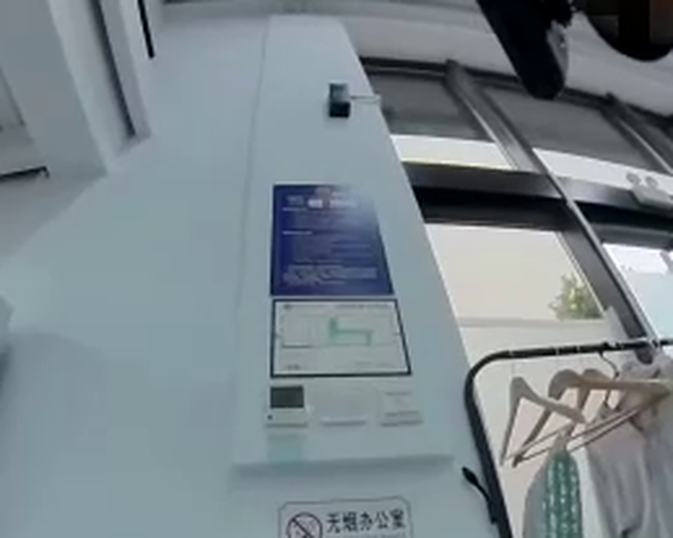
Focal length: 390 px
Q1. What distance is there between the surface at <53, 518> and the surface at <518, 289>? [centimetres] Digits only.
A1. 172.8

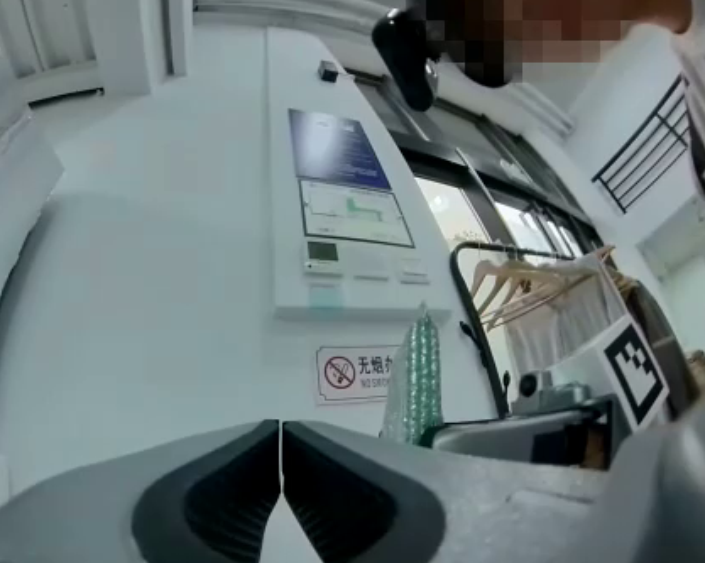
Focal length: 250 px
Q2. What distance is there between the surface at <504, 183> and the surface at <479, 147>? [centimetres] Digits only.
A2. 168.4

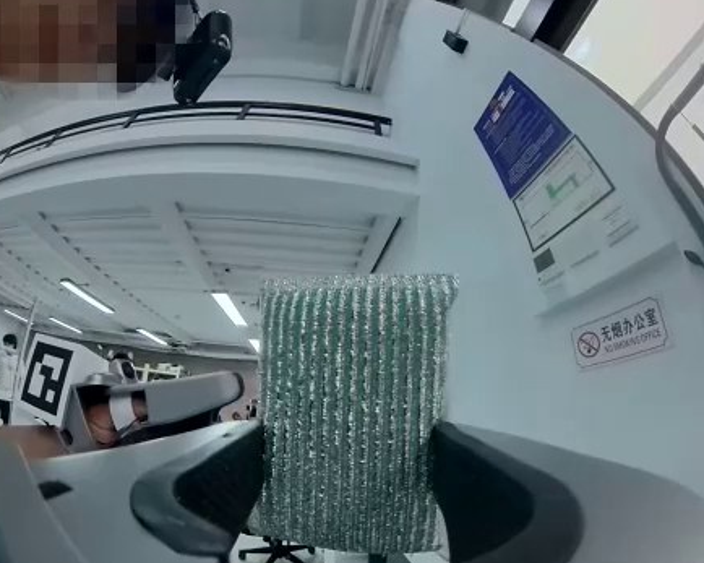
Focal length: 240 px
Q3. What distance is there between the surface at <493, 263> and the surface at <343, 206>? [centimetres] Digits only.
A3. 112.5

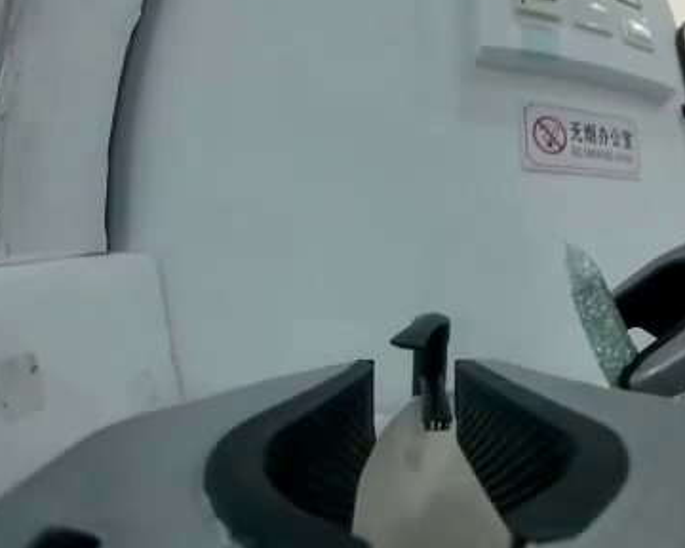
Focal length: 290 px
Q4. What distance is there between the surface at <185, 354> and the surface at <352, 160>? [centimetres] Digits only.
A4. 41.0

